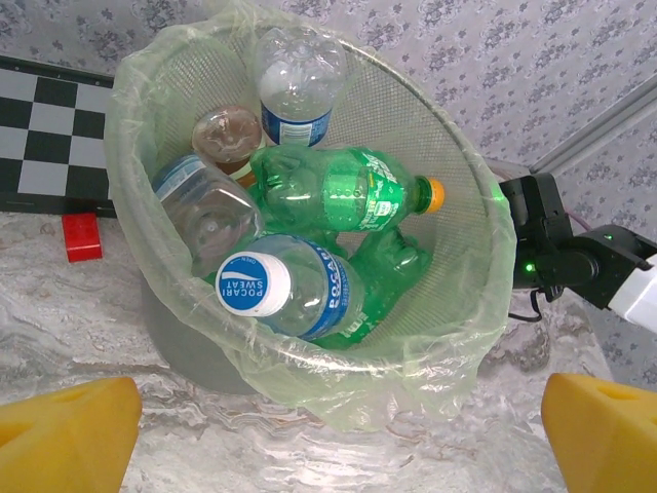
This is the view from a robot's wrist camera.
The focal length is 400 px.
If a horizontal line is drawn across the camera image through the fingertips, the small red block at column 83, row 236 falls above it.
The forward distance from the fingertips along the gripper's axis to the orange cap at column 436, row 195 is 25.1 cm.
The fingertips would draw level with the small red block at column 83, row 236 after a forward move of 31.9 cm.
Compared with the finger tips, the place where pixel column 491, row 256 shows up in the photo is higher.
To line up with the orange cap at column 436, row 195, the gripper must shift right.
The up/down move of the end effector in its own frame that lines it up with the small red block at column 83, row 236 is 10.3 cm down.
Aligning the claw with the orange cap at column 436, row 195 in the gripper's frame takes 8.1 cm right and 3.4 cm down.
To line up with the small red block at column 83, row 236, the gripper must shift left.
